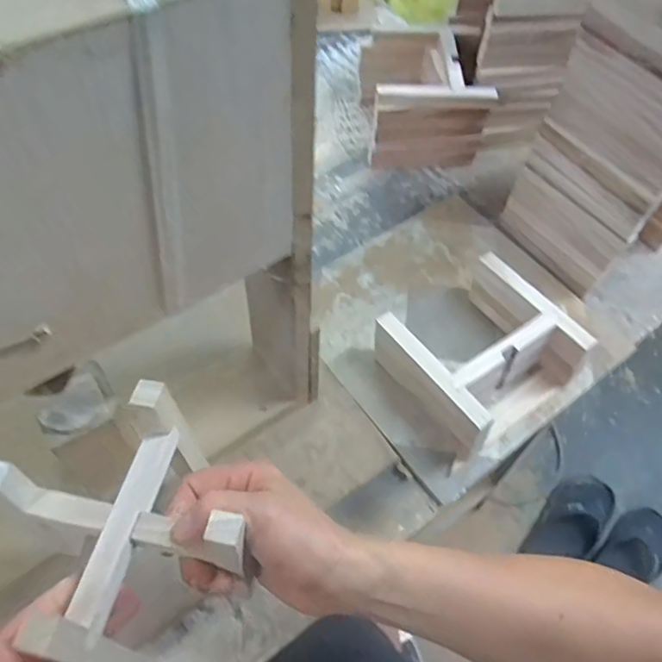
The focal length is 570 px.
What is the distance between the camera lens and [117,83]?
22.7cm

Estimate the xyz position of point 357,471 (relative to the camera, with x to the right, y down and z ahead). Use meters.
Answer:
(0.026, 0.138, 0.563)

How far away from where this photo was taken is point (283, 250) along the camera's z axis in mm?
378

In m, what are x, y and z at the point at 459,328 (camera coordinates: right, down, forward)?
(0.148, -0.002, 0.658)

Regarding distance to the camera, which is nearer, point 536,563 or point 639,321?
point 536,563

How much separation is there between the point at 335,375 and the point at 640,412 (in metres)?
1.026

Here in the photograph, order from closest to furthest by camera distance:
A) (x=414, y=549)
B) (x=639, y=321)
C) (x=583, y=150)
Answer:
(x=414, y=549) < (x=583, y=150) < (x=639, y=321)

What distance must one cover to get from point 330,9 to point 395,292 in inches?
23.54

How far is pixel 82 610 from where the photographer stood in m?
0.322

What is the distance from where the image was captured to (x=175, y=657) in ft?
1.565

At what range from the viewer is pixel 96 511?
368mm

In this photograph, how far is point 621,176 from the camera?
59.1 centimetres

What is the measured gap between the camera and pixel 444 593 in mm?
362

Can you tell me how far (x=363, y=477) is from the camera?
0.562 meters

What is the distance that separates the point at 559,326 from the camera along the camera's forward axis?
57.8 centimetres

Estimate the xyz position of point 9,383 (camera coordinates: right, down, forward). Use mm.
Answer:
(-174, 28, 310)

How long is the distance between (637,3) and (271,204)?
39.7 cm

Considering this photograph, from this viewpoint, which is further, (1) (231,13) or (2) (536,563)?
(2) (536,563)

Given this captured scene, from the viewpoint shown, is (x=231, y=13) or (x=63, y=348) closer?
(x=231, y=13)

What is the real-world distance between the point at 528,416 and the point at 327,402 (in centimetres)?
21.4

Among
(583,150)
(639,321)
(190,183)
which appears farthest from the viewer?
(639,321)

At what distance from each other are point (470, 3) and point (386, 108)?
0.714ft

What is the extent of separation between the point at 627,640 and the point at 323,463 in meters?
0.291
